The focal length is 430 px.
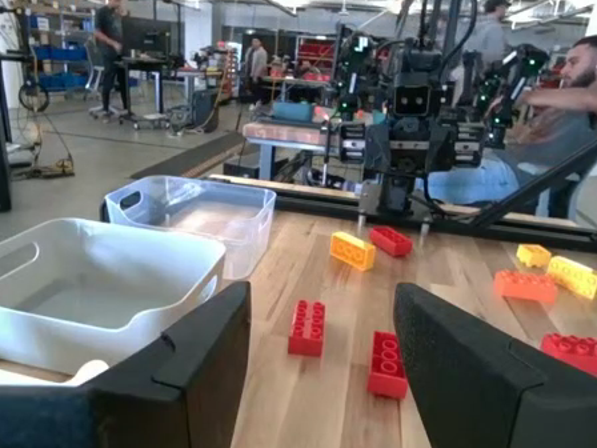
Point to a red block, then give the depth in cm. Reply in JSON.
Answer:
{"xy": [391, 242], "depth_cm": 63.3}

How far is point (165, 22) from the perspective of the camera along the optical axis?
14.893 feet

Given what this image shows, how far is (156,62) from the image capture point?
463.6cm

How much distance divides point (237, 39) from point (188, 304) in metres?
4.632

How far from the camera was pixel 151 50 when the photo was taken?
4628 millimetres

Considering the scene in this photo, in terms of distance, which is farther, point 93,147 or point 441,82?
point 93,147

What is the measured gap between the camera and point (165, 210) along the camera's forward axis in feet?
2.249

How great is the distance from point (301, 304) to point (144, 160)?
171.51 inches

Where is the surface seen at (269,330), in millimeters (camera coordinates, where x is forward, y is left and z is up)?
(431, 29, -106)

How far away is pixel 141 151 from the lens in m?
4.687

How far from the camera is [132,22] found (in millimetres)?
4561

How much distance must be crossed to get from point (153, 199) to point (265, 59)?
13.065ft

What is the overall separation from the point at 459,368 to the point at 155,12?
17.133 feet

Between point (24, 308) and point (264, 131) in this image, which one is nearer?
point (24, 308)

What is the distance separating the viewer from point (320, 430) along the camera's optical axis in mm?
317

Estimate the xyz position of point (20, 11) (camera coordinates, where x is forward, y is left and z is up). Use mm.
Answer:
(3856, 2523, 1929)

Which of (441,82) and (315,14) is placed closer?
(441,82)

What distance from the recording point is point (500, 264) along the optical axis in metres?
0.635
